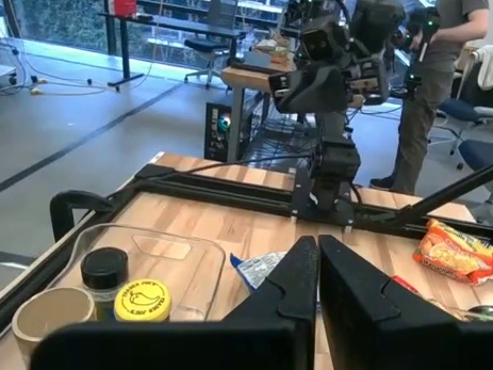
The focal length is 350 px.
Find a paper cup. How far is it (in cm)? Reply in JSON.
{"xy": [60, 306], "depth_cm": 29.3}
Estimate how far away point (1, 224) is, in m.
1.790
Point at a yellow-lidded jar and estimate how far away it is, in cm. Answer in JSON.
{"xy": [143, 298], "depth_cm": 31.4}
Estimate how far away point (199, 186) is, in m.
0.716
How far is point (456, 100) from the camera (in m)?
3.407
